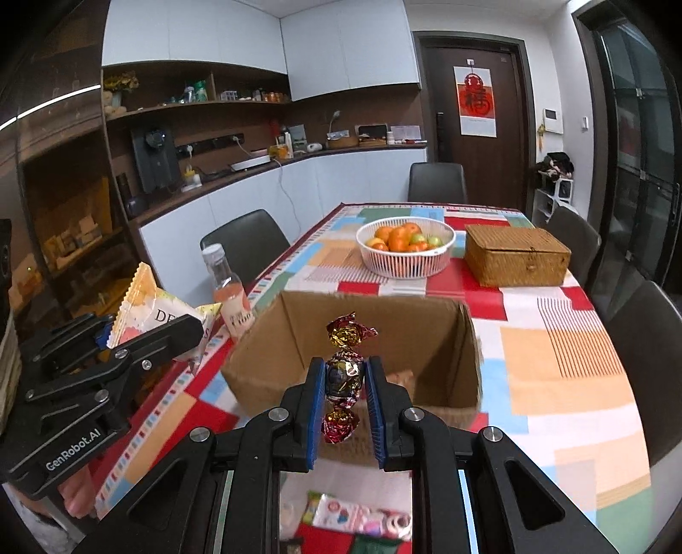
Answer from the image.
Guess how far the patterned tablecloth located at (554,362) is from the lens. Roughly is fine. About 0.33 m
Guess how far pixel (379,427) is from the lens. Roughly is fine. About 0.07 m
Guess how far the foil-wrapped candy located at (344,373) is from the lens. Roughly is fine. About 0.11 m
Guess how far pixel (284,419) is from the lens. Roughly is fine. About 0.07 m
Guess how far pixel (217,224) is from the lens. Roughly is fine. About 1.12 m
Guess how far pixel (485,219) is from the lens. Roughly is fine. About 0.90 m
